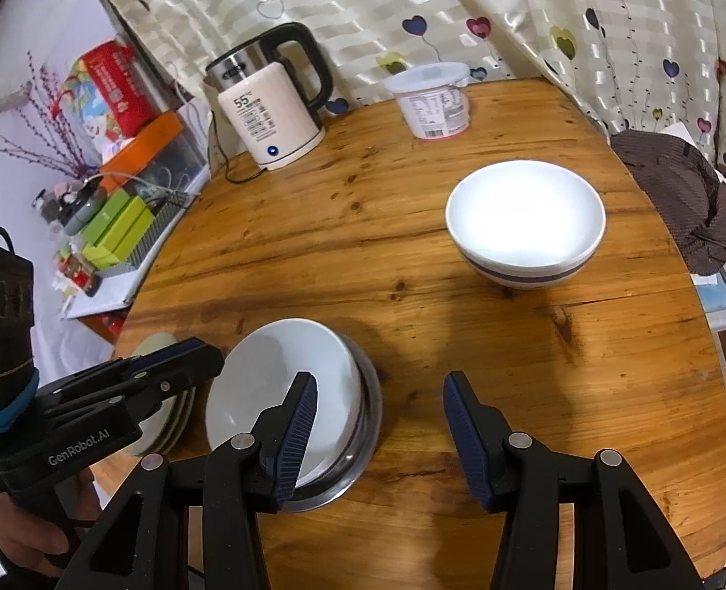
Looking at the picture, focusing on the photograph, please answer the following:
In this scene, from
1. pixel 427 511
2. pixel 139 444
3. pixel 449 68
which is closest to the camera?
pixel 427 511

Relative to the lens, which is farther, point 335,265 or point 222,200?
point 222,200

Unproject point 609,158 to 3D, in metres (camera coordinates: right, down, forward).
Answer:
(0.281, -0.158, 0.258)

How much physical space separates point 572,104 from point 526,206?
327 mm

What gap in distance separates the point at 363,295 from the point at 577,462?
227mm

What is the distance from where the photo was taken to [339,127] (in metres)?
0.547

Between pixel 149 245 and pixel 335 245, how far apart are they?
0.532 m

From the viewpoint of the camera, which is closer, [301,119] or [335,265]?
[335,265]

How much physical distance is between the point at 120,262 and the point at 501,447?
0.777 m

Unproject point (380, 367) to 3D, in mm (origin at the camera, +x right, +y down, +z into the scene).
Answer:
(12, 54, 231)

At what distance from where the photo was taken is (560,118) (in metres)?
0.333

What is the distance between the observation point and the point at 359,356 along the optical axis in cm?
19.3

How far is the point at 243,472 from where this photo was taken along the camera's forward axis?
2.67 inches

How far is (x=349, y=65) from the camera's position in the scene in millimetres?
496

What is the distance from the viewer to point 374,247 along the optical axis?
1.011ft

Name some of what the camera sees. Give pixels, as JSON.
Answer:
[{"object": "dark cloth", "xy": [678, 204]}]

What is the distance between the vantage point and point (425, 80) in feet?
1.044

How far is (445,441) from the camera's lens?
182 millimetres
